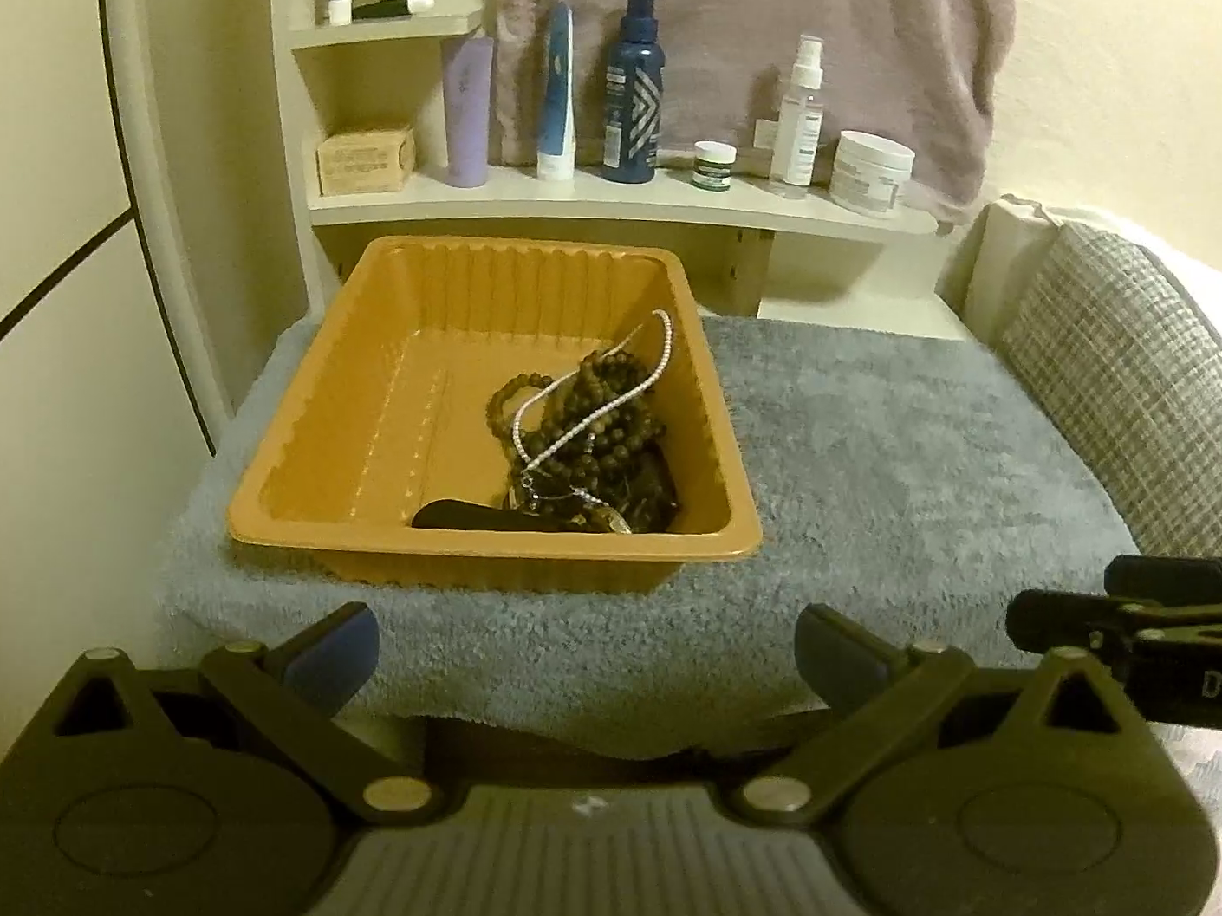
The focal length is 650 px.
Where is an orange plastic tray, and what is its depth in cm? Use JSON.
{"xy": [346, 441], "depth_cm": 33.0}
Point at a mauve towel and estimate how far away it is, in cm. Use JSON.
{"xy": [762, 16], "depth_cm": 39.9}
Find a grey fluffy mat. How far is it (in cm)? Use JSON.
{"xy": [892, 458], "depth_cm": 38.4}
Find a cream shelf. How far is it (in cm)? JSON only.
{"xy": [606, 207], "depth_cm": 42.7}
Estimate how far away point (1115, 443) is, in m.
0.365
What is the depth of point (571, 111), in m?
0.412
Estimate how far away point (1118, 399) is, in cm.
36.7
